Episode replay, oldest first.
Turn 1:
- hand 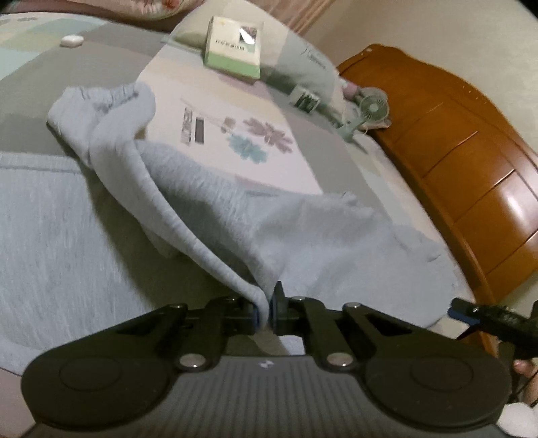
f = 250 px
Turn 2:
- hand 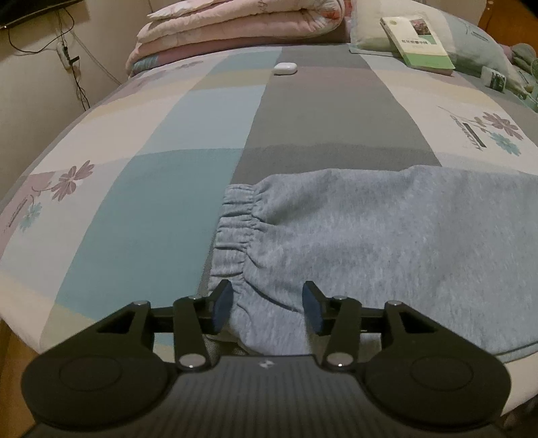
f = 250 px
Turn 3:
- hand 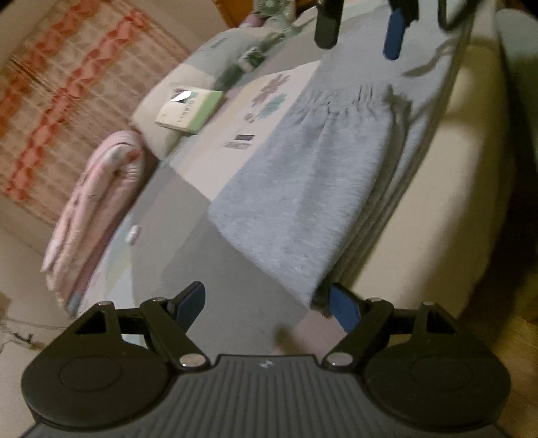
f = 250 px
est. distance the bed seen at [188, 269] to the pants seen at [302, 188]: 18.8 cm
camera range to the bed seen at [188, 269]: 31.1 cm
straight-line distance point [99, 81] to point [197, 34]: 114.6 cm
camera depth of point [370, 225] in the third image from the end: 37.7 cm
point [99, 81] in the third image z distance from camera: 172.2 cm
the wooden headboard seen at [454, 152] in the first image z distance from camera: 83.2 cm
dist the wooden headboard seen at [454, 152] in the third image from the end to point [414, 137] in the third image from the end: 22.7 cm
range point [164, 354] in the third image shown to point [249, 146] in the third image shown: 36.4 cm
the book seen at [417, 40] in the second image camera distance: 48.5 cm
